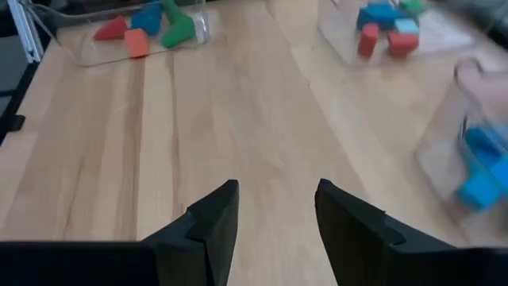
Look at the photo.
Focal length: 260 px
Can you say whether the red block at (112, 32) must move left to come in line with the gripper, which is not moving? (Y/N)
N
Is a 70 centimeters forward movement of the gripper going to overshoot the green block at (180, 32) with the fingertips? (Y/N)
Y
Would moving the gripper left take it away from the green block at (180, 32)? (Y/N)
N
